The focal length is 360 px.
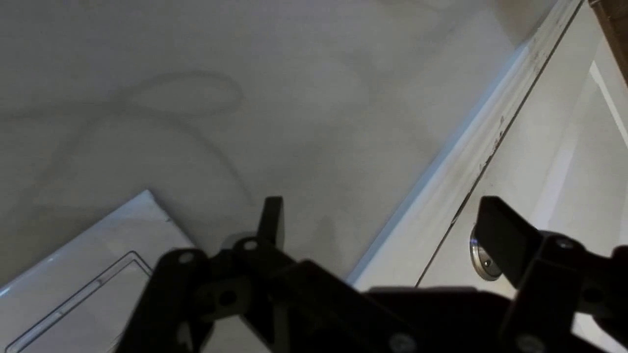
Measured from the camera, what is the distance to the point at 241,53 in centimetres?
27.8

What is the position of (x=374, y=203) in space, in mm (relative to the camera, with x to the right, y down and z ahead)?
(54, 24, 332)

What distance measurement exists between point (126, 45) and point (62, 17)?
0.114 ft

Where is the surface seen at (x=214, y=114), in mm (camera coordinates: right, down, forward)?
(-72, -44, 254)

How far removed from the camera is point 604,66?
956mm

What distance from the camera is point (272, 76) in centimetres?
29.2

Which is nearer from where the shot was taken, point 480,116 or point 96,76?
point 96,76

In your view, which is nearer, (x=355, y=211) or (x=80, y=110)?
(x=80, y=110)

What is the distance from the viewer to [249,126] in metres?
0.270

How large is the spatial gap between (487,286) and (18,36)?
0.479 meters

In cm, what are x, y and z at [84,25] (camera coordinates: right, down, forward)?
(-13.9, -9.1, 21.6)

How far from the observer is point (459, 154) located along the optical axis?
0.414 m

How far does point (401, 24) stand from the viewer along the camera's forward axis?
16.41 inches

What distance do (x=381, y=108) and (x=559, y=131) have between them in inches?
18.71

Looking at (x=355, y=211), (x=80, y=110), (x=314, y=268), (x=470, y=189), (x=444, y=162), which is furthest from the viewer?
(x=470, y=189)

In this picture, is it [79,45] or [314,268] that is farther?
[79,45]

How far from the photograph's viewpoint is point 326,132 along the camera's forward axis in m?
0.314

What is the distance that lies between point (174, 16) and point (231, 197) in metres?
0.132

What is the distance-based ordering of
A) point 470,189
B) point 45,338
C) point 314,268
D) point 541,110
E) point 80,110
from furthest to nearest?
1. point 541,110
2. point 470,189
3. point 80,110
4. point 45,338
5. point 314,268

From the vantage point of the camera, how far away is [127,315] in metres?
0.193

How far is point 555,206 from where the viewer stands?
585 millimetres

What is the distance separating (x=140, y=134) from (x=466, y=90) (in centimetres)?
40.5

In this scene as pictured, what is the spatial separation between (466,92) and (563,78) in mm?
402
